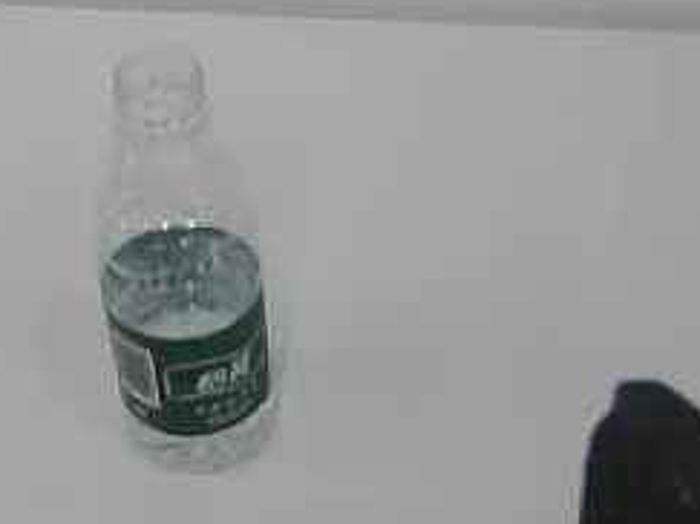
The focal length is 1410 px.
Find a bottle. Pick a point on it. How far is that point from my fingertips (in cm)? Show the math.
Where the fingertips would meet: pixel (206, 432), depth ≈ 12.1 cm
Bottle: pixel (177, 217), depth ≈ 47.5 cm
Forward = object depth - fingertip depth = 47.5 - 12.1 = 35.4 cm
Right of the fingertips ≈ -1.3 cm
Down from the fingertips ≈ 0.2 cm
Distance = sqrt(forward^2 + right^2 + down^2) = sqrt(35.4^2 + (-1.3)^2 + 0.2^2) = 35.4 cm
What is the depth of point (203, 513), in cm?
52.6
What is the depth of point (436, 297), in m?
0.61
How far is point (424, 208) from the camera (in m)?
0.66
